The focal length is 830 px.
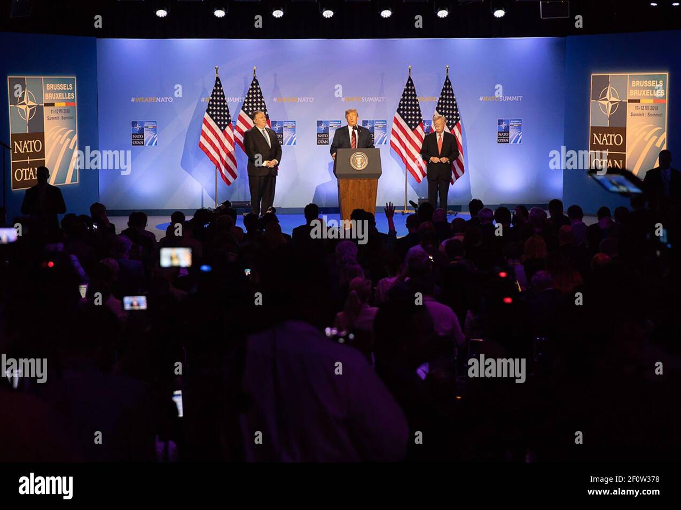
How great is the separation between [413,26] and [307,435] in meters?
13.7

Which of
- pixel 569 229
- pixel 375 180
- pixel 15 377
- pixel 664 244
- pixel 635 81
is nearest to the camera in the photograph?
pixel 15 377

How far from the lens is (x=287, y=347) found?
96.4 inches

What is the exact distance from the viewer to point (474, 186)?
16145 mm

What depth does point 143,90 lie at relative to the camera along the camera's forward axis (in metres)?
15.6

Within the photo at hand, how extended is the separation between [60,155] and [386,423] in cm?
1314

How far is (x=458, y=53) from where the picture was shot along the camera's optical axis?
15.8m

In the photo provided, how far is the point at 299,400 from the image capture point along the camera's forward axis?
2410 millimetres

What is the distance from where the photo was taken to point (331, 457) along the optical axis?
2.42 meters

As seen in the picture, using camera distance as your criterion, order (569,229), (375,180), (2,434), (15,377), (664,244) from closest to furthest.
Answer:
1. (2,434)
2. (15,377)
3. (664,244)
4. (569,229)
5. (375,180)

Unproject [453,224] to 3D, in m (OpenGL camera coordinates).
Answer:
(1.06, 0.29, -7.81)

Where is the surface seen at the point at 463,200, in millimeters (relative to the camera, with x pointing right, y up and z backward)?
(2387, 1064, -16145)

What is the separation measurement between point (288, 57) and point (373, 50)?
1.62 metres

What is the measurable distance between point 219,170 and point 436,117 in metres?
4.12

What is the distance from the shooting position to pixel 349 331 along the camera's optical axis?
397cm

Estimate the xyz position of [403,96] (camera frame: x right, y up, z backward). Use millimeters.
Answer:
(1171, 2953, -15439)

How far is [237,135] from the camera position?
49.7ft

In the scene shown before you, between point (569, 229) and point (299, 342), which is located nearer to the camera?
point (299, 342)

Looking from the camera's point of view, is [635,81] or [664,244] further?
[635,81]

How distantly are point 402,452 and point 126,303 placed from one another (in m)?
2.30

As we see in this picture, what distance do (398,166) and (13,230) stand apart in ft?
35.0

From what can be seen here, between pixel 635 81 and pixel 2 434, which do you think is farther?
pixel 635 81

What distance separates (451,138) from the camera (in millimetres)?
14152
